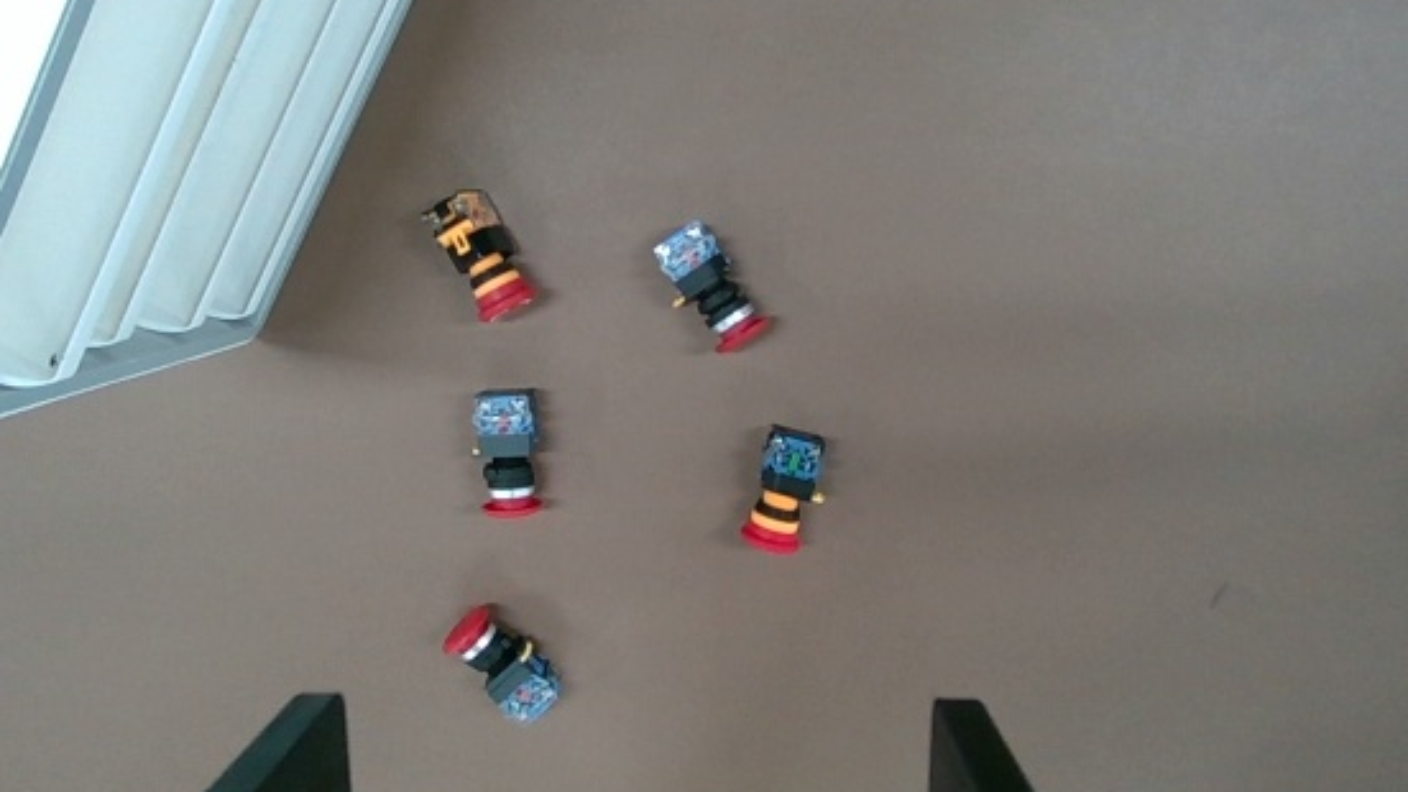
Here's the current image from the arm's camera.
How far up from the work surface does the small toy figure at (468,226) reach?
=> roughly 35 mm
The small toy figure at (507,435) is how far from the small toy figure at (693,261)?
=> roughly 155 mm
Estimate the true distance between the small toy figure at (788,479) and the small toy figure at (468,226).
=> roughly 242 mm
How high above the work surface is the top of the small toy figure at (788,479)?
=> roughly 31 mm
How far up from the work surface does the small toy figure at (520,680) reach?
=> roughly 29 mm
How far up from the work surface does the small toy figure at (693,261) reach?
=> roughly 29 mm
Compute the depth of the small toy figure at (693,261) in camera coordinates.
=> roughly 583 mm
